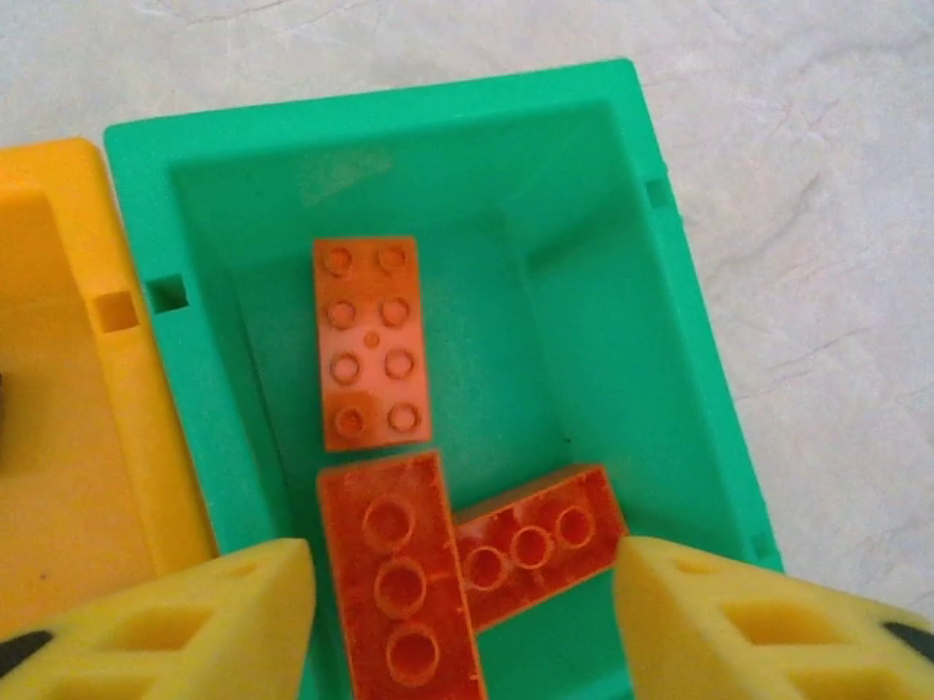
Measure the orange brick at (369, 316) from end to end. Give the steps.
Real size ≈ 6.3 cm
Opposite edges: (365, 238), (378, 446)
Size in pixels = √((378 - 365)² + (446 - 238)²) = 208 px
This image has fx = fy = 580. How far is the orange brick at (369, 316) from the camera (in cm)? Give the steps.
Depth = focal length · real size / size in pixels = 580 · 6.3 / 208 = 17.6 cm
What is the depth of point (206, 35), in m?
0.190
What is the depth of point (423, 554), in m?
0.145
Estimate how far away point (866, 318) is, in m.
0.250
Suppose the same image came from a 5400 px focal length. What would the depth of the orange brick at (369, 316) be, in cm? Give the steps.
Depth = focal length · real size / size in pixels = 5400 · 6.3 / 208 = 163.6 cm
